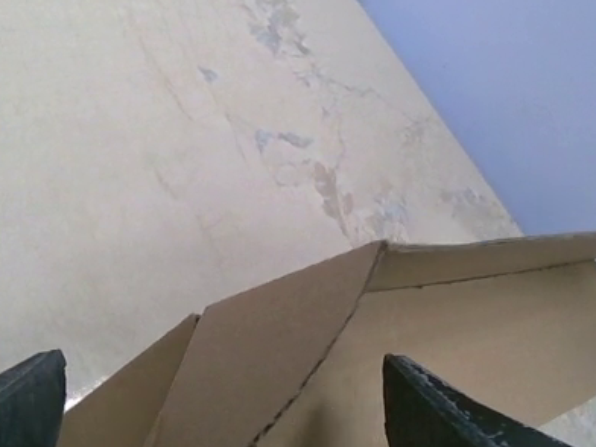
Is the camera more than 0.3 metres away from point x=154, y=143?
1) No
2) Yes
2
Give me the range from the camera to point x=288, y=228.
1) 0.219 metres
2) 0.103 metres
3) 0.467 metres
3
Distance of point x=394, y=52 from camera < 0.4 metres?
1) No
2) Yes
1
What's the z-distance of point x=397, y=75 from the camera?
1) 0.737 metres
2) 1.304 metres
1
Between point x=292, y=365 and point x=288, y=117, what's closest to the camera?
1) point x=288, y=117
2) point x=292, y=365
2
